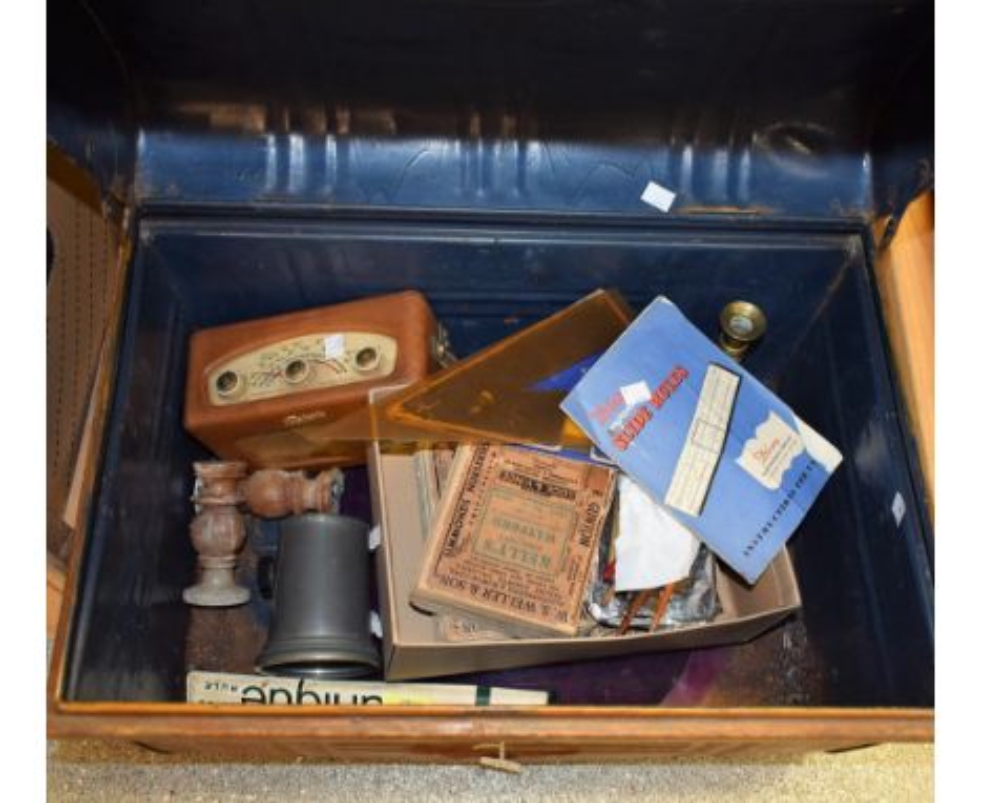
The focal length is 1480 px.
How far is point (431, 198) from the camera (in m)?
1.18
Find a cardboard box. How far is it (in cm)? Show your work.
Location: (452, 659)
Endpoints: (377, 570), (797, 608)
Span in the image = √((797 − 377)² + (608 − 570)²) = 422 px
Physical span ≈ 32.5 cm
Depth = focal length × physical span ÷ span in the image = 1480 × 32.5 ÷ 422 = 114.0 cm
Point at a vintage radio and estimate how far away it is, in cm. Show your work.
Location: (303, 377)
Endpoints: (185, 423), (437, 324)
Span in the image = √((437 − 185)² + (423 − 324)²) = 271 px
Physical span ≈ 21.6 cm
Depth = focal length × physical span ÷ span in the image = 1480 × 21.6 ÷ 271 = 118.0 cm
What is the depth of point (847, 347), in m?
1.20
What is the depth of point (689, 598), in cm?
114.6
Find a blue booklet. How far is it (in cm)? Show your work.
Location: (702, 438)
Endpoints: (608, 349), (795, 526)
Span in the image = √((795 − 608)² + (526 − 349)²) = 257 px
Physical span ≈ 19.9 cm
Depth = focal length × physical span ÷ span in the image = 1480 × 19.9 ÷ 257 = 114.6 cm
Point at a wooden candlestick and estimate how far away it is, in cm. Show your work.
Location: (217, 534)
Endpoints: (215, 606), (219, 461)
Span in the image = √((219 − 215)² + (606 − 461)²) = 145 px
Physical span ≈ 11.7 cm
Depth = focal length × physical span ÷ span in the image = 1480 × 11.7 ÷ 145 = 119.4 cm
